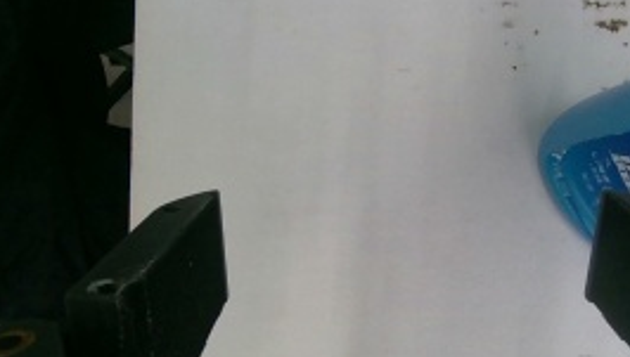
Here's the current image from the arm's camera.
Give the 3D distance separating the spot at pixel (458, 53) and the spot at pixel (43, 60). I need it in centimetres.
Answer:
30.7 centimeters.
Give the 3D distance separating the spot at pixel (60, 277) and the spot at pixel (543, 195). I need it in centimetres.
Answer:
31.8 centimeters.
Give the 3D distance separating the spot at pixel (252, 254) and the spot at pixel (242, 22). I need it in centimetres.
Answer:
11.3 centimeters.
camera to the spot at pixel (543, 195) distance pls
I need it in centimetres.
Answer:
24.8 centimeters.
what depth is the spot at pixel (60, 277) at
I need it in centimetres.
Answer:
36.8 centimeters.
